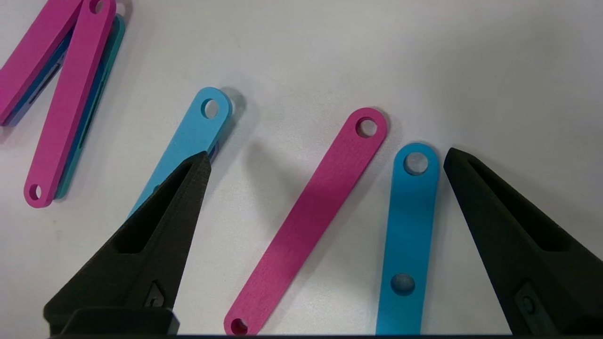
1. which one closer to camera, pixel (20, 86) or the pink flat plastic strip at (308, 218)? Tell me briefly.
The pink flat plastic strip at (308, 218) sits closer.
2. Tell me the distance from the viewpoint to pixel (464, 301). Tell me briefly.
Its depth is about 5.0 in.
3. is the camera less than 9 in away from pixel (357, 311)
Yep.
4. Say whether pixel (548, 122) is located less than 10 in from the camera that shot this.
Yep.
